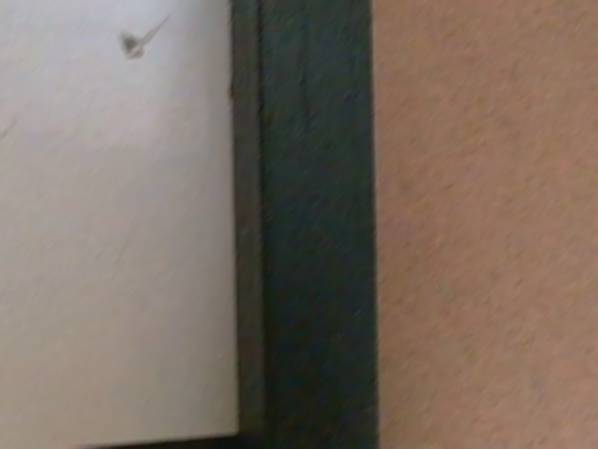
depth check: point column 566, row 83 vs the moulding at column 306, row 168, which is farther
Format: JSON {"answer": "point column 566, row 83"}
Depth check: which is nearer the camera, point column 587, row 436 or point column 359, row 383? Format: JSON {"answer": "point column 359, row 383"}
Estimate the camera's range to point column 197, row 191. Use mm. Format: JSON {"answer_mm": 101}
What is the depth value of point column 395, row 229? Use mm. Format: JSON {"answer_mm": 110}
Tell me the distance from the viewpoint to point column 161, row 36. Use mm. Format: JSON {"answer_mm": 100}
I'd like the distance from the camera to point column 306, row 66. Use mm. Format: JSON {"answer_mm": 95}
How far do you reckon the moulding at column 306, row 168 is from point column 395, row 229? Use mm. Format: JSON {"answer_mm": 21}
